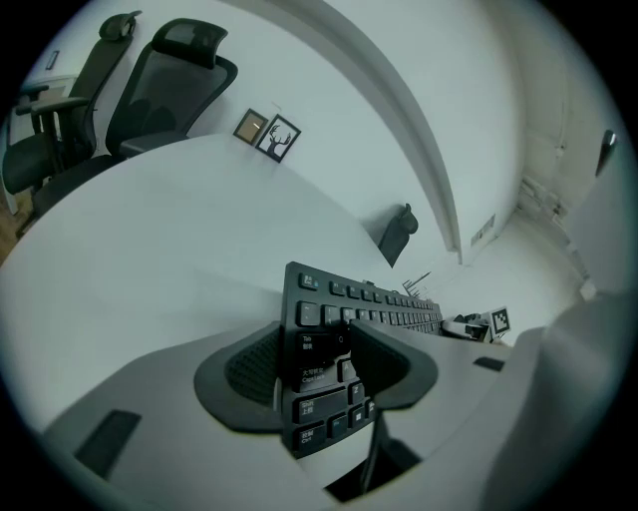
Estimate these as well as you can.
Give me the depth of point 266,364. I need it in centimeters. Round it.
7
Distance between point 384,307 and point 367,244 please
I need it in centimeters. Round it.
63
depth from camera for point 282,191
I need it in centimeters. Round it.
42
